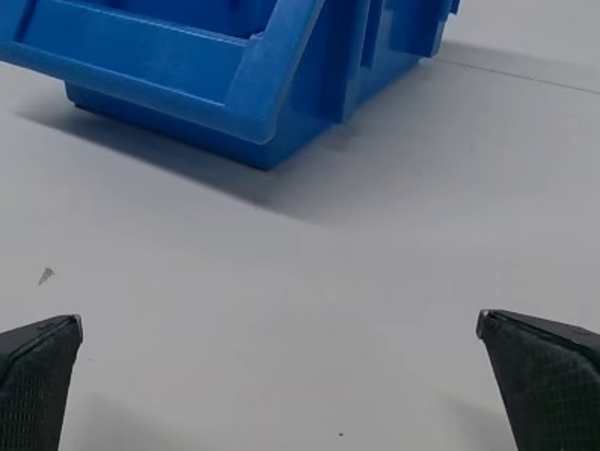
Query: Please tell me the depth of the surface at (257,46) as seen from the camera. [cm] Leave out the unit.
Result: 17.1
Query: Camera-to-surface at (324,141) range (cm)? Leave out the unit.
Result: 22.4
Query: Of the two, the surface at (3,124) and the surface at (342,398), which one is farther back?
Result: surface at (3,124)
Query: Which is nearest the camera out of the surface at (552,109) and the surface at (599,377)?
Result: surface at (599,377)
Query: How far is the surface at (156,64) from where the picture was taken (cm)? Leave out the unit.
Result: 18.0
Query: The surface at (257,46) from the surface at (342,398), distance (cm)? Leave out the unit.
Result: 10.1
Query: How far does the surface at (156,64) sit from the surface at (3,124) (cm)? Leave out the unit.
Result: 7.9
